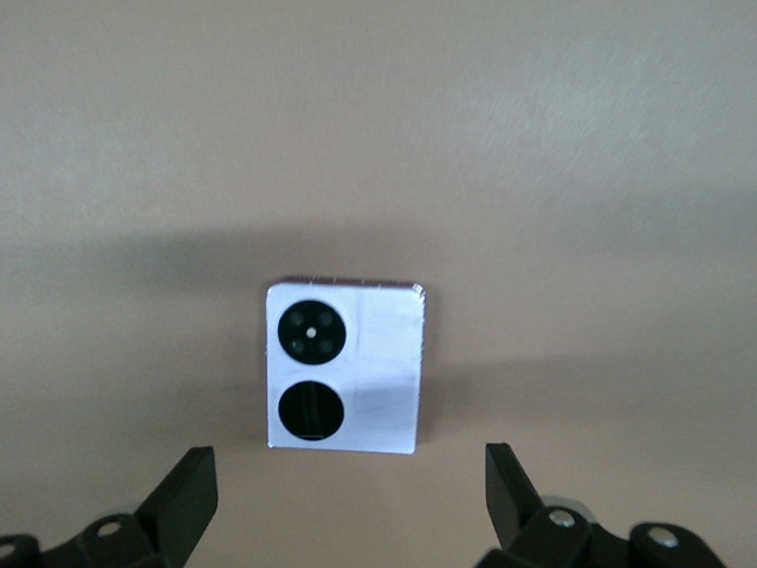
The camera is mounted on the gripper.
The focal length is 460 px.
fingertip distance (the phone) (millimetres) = 60
